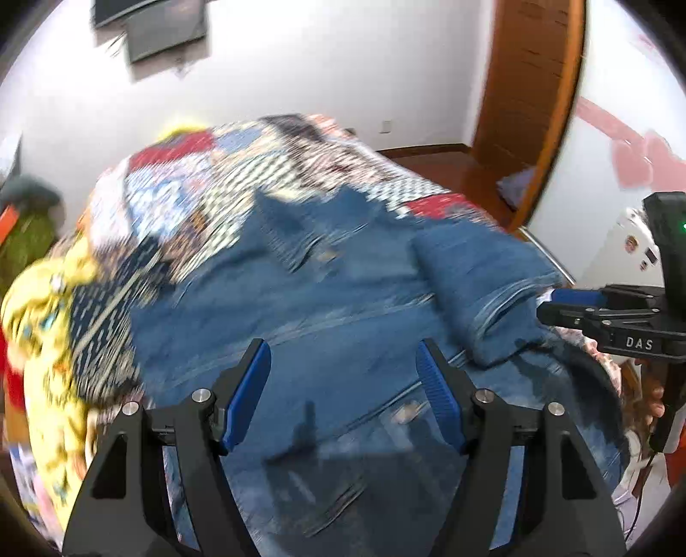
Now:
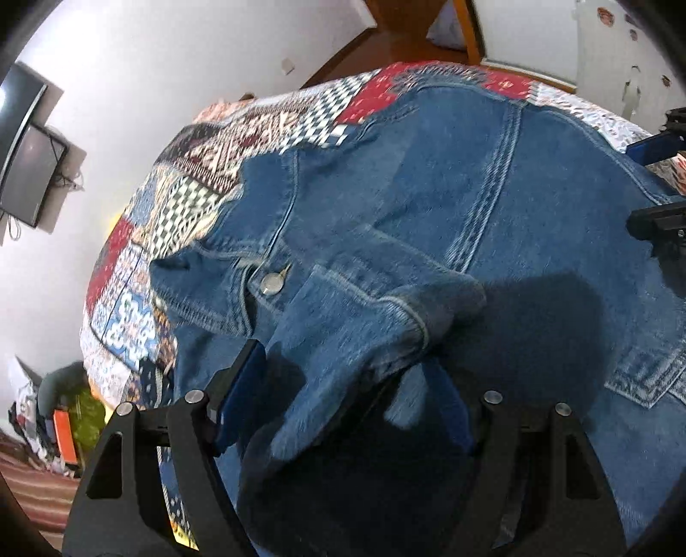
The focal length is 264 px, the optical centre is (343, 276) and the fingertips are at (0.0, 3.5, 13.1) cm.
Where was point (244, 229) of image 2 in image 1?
[323, 219]
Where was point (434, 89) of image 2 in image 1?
[466, 228]
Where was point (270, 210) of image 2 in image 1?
[344, 221]
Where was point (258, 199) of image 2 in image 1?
[342, 211]
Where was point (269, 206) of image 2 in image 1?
[344, 219]
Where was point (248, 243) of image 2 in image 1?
[324, 227]
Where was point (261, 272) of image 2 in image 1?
[325, 245]
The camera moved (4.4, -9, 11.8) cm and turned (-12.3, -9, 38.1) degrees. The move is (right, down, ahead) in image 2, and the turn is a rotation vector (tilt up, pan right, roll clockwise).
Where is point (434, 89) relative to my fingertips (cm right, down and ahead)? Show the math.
In image 1: (466, 228)
Lens distortion: too large to triangulate
Estimated depth ≈ 16.8 cm
Right of the camera ≈ 7.5 cm
Down from the camera ≈ -15.4 cm
From the fingertips = (right, down, depth) - fingertips = (7.5, -15.4, 16.8) - (0.0, 3.5, 13.1) = (7.5, -18.9, 3.7) cm
Would the fingertips close on that exact spot? no
